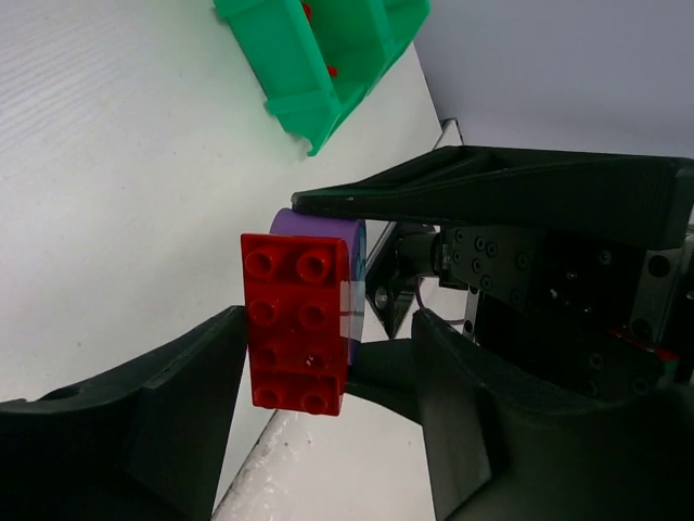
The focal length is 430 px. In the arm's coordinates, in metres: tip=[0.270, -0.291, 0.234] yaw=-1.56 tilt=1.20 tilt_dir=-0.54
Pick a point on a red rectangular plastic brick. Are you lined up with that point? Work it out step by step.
Red rectangular plastic brick: at (295, 276)
Where the gripper would land if it went straight down: (74, 297)
Offset right in the image: about -0.019 m (measured parallel to the ground, though from here the point appears right of the landing spot)
Offset up in the image: about 0.013 m
Image right, in the arm's axes = (cos(yaw), sin(yaw)) = (cos(-1.56), sin(-1.56)) = (0.011, -1.000)
Image up, in the arm's axes = (-sin(yaw), cos(yaw)) = (1.000, 0.011)
Move = offset right * image right + offset up * image up = -0.019 * (0.011, -1.000) + 0.013 * (1.000, 0.011) = (0.013, 0.019) m
New position = tip + move = (0.270, -0.291) + (0.013, 0.019) = (0.283, -0.272) m
Length of the move = sqrt(0.013^2 + 0.019^2) = 0.023 m
Lined up (within 0.02 m)? 0.023 >= 0.02, so no
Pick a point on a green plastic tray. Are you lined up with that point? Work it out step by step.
Green plastic tray: at (360, 37)
Where the gripper would land if it went straight down: (74, 297)
Offset right in the image: about 0.224 m
Offset up in the image: about 0.255 m
Image right, in the arm's axes = (cos(yaw), sin(yaw)) = (cos(-1.56), sin(-1.56)) = (0.011, -1.000)
Image up, in the arm's axes = (-sin(yaw), cos(yaw)) = (1.000, 0.011)
Move = offset right * image right + offset up * image up = 0.224 * (0.011, -1.000) + 0.255 * (1.000, 0.011) = (0.257, -0.221) m
New position = tip + move = (0.270, -0.291) + (0.257, -0.221) = (0.527, -0.512) m
Length of the move = sqrt(0.257^2 + (-0.221)^2) = 0.339 m
Lined up (within 0.02 m)? 0.339 >= 0.02, so no
